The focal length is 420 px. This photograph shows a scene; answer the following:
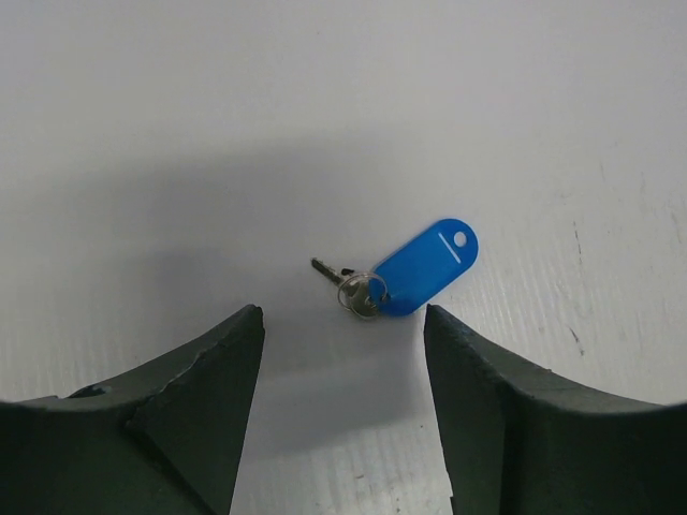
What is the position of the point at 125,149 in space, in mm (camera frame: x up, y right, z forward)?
(40, -77, 147)

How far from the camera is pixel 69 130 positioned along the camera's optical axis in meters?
0.14

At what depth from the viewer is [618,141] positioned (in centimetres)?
17.8

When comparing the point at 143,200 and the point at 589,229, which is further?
the point at 589,229

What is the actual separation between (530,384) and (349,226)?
3.66 inches

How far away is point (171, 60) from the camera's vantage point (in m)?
0.15

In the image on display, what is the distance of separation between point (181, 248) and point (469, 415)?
108 millimetres

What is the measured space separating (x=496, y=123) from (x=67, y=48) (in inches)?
6.40

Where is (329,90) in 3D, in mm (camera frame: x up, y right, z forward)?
(65, -6, 160)

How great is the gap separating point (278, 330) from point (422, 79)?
0.369 ft

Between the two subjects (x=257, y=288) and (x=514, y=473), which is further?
(x=257, y=288)

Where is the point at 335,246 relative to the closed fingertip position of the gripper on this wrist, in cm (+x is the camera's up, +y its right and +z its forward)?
(2.4, -0.3, 0.7)

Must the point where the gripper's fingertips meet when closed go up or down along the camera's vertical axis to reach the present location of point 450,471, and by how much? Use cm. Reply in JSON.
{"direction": "down", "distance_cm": 4.0}

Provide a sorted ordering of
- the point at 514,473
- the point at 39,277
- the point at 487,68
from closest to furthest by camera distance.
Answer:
the point at 514,473, the point at 39,277, the point at 487,68

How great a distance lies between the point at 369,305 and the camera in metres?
0.15

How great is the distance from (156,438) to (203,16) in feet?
0.49

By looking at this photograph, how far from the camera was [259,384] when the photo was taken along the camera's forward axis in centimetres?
14.9

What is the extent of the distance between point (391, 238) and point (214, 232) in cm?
6.5

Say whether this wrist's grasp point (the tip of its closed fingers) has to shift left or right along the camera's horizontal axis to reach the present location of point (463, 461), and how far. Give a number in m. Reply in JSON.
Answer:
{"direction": "right", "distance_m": 0.029}

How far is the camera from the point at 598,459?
52 mm

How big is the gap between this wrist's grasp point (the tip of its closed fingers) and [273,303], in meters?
0.03

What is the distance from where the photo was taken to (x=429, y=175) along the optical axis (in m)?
0.16

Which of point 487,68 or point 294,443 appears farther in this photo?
point 487,68

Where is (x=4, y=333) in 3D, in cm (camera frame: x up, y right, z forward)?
(-2.4, -11.2, 13.8)

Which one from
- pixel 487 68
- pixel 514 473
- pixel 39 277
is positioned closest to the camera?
pixel 514 473

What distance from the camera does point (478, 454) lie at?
9.1cm

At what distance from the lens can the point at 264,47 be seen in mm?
158
